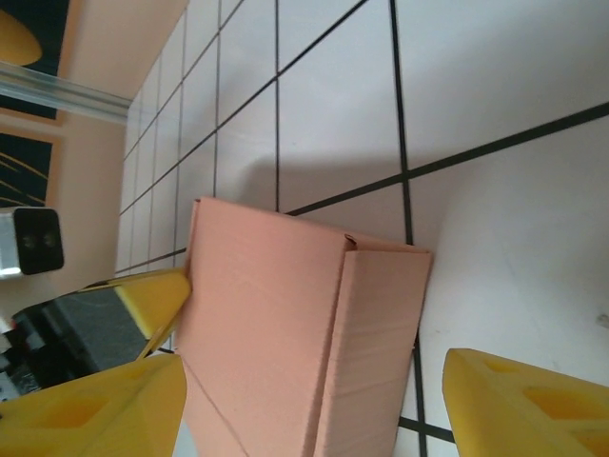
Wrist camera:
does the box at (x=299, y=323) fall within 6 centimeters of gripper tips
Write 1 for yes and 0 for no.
1
